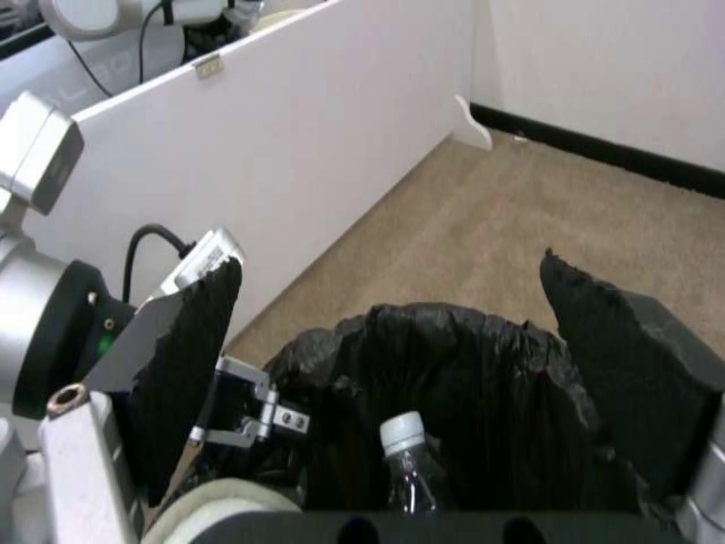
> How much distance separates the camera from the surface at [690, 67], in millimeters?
862
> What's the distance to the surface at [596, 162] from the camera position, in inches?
41.8
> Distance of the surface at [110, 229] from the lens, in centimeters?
55.4
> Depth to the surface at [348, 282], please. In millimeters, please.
870
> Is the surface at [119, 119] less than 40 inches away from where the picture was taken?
yes
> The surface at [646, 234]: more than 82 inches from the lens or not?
no
